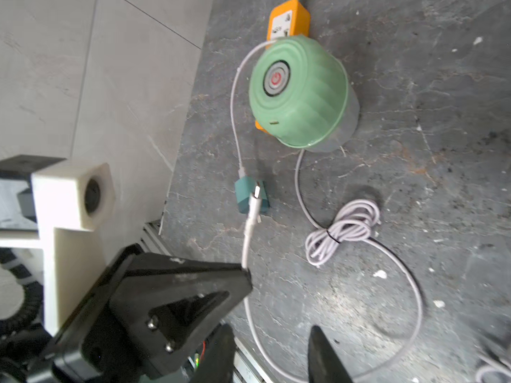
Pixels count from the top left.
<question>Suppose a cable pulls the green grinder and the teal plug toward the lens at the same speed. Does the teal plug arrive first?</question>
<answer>no</answer>
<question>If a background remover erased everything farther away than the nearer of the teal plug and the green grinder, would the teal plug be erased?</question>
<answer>yes</answer>
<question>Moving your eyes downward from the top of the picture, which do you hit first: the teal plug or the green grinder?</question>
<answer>the green grinder</answer>
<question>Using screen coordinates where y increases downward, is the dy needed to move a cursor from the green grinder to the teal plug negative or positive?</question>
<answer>positive</answer>
